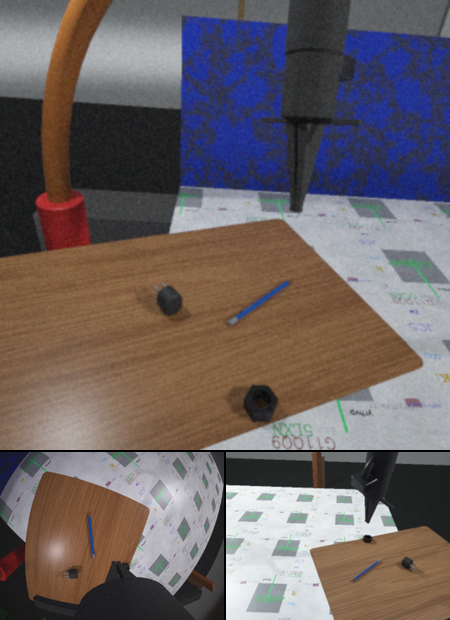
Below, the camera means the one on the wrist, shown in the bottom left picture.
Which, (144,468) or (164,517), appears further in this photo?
(164,517)

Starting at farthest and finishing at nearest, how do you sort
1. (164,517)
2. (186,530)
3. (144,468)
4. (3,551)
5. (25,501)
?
(3,551)
(186,530)
(164,517)
(144,468)
(25,501)

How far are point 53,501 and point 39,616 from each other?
2381 millimetres

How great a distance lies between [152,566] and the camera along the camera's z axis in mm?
403

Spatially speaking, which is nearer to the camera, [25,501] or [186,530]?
[25,501]

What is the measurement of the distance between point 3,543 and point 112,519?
1.617 metres

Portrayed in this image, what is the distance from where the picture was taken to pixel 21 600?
104.4 centimetres

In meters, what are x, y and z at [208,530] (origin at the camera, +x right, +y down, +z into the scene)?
(0.718, -0.045, 0.499)

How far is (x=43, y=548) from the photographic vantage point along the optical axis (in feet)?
0.910

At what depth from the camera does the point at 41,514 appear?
25.4cm

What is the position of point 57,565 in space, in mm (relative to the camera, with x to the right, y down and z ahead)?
(-188, 103, 301)

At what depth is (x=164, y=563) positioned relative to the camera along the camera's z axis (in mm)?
420

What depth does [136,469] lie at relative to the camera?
0.293m

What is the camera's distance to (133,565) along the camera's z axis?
37.4cm

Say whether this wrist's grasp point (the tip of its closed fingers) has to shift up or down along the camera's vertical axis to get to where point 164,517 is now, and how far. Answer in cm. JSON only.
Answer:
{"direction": "up", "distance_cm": 11.8}

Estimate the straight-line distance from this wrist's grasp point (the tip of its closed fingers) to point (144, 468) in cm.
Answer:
33.9

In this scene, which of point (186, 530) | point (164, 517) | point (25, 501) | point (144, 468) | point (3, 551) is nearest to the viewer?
point (25, 501)

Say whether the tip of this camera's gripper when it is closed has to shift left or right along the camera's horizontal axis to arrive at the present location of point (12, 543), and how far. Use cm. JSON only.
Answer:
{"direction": "left", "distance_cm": 133.6}

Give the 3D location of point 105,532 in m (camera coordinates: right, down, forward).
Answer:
(-0.021, -0.012, 0.317)

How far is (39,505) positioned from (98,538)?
218 mm

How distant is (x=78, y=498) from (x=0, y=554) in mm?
1725

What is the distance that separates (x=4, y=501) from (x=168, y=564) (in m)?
0.754

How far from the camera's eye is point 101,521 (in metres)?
0.307

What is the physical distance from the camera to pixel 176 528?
39.4 centimetres

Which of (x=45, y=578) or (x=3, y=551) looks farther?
(x=3, y=551)

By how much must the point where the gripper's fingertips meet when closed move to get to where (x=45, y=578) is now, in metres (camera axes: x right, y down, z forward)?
(-0.258, 0.119, 0.144)

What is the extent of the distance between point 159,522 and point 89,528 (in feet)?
0.865
